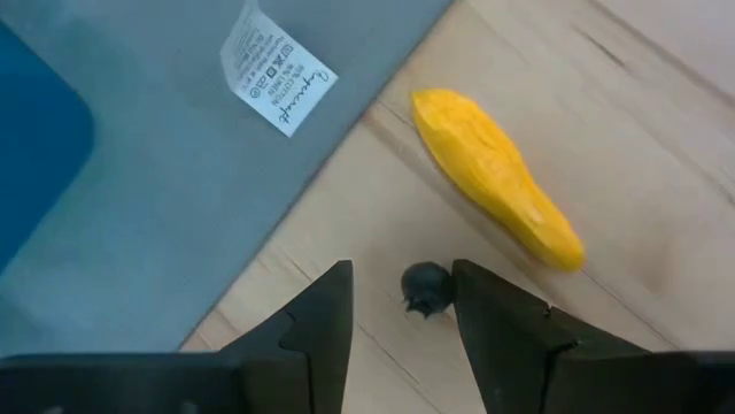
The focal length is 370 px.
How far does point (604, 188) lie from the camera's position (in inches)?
4.08

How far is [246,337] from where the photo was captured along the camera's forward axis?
0.208 ft

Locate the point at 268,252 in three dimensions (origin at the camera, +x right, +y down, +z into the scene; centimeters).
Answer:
(-3.2, 1.4, 12.0)

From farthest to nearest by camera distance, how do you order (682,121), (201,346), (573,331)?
(201,346) > (682,121) > (573,331)

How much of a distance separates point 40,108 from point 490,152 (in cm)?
15.9

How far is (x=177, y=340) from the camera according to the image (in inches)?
4.89

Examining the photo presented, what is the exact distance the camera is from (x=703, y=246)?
9.9cm

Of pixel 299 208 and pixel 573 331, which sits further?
pixel 299 208

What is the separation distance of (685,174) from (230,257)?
5.34 inches

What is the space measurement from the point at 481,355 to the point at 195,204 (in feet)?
0.327

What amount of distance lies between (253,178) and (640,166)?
11.5cm

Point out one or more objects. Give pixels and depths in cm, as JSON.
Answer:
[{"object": "white label", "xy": [276, 69], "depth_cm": 12.2}]

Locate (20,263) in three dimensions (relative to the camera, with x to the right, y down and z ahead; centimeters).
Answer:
(-12.9, 2.0, 13.6)

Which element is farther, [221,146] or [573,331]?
[221,146]

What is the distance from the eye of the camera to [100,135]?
0.133 meters

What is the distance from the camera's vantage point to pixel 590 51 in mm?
106

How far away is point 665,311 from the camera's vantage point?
100 millimetres

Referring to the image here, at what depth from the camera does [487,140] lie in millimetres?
99
